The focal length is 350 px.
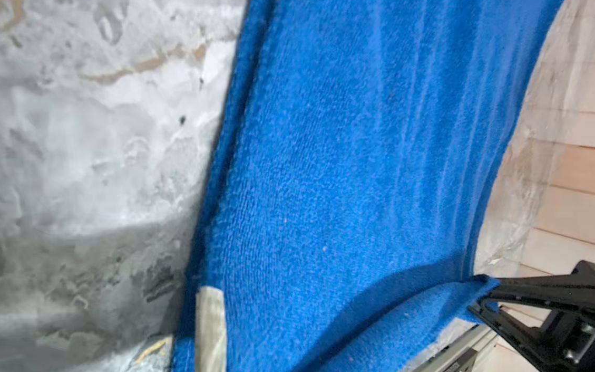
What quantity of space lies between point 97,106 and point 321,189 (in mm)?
85

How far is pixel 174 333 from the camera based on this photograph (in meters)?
0.110

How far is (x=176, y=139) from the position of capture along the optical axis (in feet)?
0.311

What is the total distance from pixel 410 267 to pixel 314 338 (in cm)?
9.4

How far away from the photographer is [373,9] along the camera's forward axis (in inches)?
5.31

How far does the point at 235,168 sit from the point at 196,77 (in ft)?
0.090

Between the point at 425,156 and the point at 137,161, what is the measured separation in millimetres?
161

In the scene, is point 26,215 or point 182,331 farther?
point 182,331

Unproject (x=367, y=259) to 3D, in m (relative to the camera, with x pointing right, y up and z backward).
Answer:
(0.032, -0.034, -0.181)

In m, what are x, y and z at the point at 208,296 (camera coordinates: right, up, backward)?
(-0.026, -0.030, -0.099)

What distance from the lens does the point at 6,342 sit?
6.9 cm

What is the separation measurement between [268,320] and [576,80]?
559 mm

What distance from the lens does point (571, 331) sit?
0.271m

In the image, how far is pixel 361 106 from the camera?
14.3 cm

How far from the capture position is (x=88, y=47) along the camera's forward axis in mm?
73

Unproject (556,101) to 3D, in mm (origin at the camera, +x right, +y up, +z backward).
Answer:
(285, 87, -481)

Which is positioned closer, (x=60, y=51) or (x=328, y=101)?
(x=60, y=51)

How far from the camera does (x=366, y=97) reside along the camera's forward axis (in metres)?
0.144

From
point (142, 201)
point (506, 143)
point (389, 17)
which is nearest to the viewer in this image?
point (142, 201)

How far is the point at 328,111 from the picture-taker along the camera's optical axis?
13.2 centimetres

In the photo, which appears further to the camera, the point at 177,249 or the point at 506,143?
the point at 506,143

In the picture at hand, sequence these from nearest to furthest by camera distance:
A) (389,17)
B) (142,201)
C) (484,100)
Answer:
(142,201), (389,17), (484,100)
